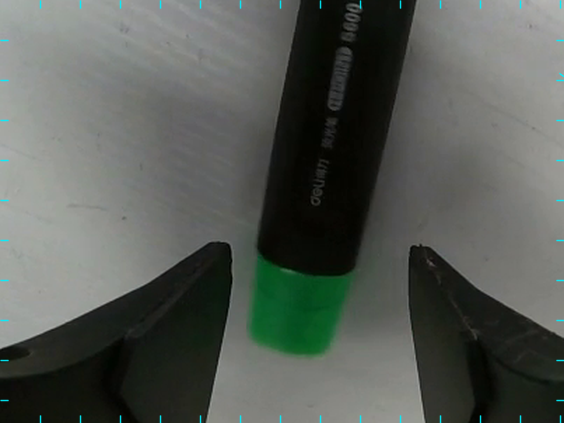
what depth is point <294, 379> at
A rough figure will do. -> 19 cm.
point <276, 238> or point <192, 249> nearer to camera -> Point <276, 238>.
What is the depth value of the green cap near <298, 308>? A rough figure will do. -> 15 cm.
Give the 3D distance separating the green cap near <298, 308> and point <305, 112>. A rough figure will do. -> 6 cm.
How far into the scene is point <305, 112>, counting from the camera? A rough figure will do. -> 12 cm.
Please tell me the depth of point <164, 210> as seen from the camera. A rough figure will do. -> 16 cm.
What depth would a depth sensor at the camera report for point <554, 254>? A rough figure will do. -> 15 cm.
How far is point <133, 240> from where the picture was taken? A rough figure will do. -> 17 cm.
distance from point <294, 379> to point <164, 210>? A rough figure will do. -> 8 cm.
